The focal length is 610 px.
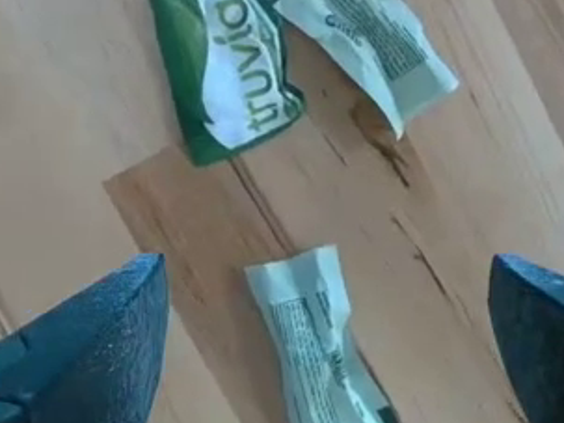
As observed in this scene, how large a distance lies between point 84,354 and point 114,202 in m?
0.112

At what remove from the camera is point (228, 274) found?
0.185m

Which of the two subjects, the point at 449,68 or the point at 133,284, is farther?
the point at 449,68

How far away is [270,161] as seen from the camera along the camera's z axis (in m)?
0.183

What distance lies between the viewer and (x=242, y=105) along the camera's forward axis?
175 mm

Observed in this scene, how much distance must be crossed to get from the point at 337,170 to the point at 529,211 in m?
0.064

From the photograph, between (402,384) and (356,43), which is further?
(402,384)

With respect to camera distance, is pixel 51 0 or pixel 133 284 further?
pixel 51 0

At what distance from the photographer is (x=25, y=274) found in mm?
178

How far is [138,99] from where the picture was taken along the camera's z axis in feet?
0.578

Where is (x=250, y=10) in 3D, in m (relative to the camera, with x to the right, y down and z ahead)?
(-0.009, -0.058, 0.171)

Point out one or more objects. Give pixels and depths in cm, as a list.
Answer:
- small white sachet (313, 347): 18.5 cm
- green Truvia sachet (226, 68): 17.3 cm

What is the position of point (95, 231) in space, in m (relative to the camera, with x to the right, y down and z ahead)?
(-0.055, 0.006, 0.179)

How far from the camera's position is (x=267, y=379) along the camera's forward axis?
7.47 inches

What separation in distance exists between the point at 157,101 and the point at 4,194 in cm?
5.2

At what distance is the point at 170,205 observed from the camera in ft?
0.593

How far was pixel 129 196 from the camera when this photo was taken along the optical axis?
17.9 centimetres

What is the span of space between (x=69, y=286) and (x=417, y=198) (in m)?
0.108
